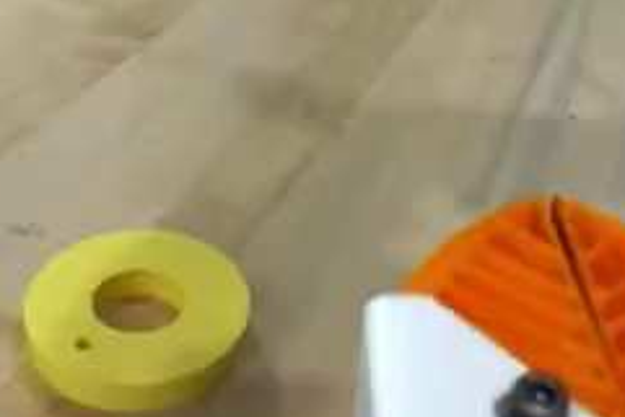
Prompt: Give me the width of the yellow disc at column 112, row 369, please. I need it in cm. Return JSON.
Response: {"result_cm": 8.4}

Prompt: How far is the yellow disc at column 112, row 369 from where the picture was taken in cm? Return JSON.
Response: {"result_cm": 34.6}

